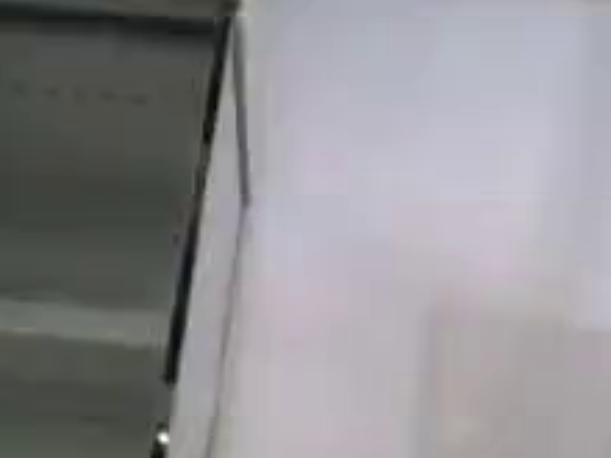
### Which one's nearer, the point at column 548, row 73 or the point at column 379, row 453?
The point at column 379, row 453, it seems.

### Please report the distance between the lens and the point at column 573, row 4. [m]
1.94 m or so.

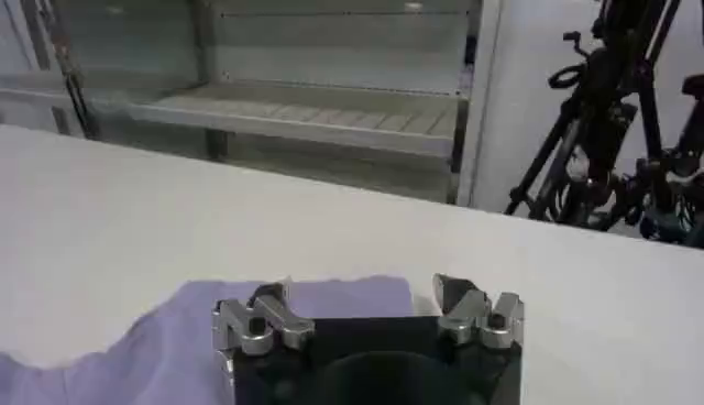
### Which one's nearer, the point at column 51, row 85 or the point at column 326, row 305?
The point at column 326, row 305, it seems.

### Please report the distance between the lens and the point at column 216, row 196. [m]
0.37 m or so.

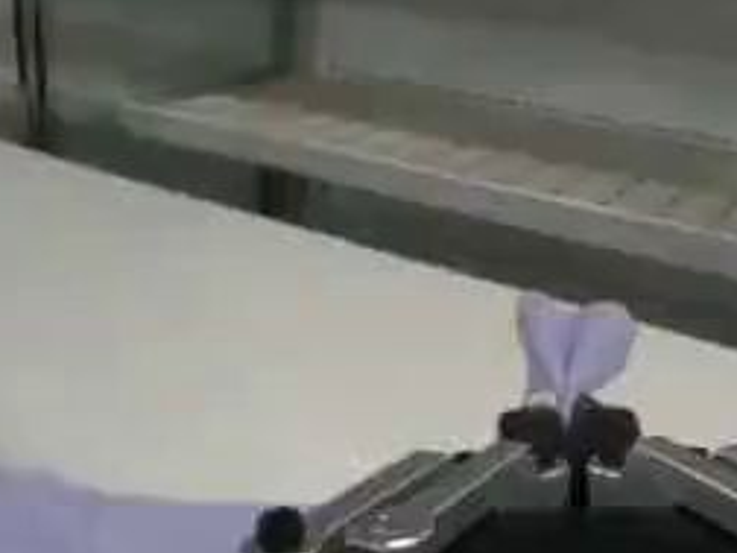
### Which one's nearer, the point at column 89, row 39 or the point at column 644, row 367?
The point at column 644, row 367, it seems.

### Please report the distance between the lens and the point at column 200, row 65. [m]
1.43 m or so.

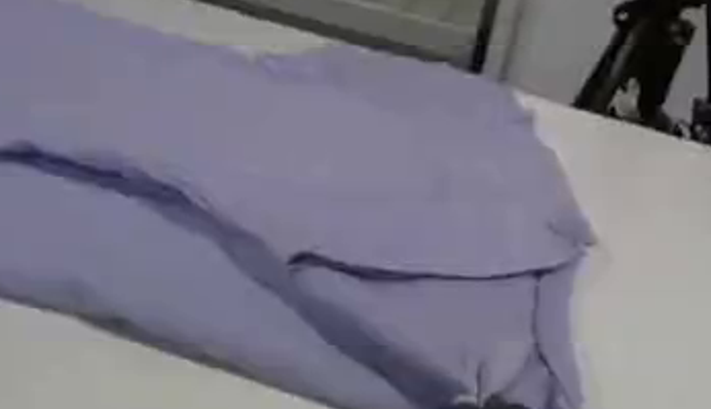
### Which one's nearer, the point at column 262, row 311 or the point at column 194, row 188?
The point at column 262, row 311, it seems.

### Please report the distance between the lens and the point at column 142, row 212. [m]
0.33 m or so.

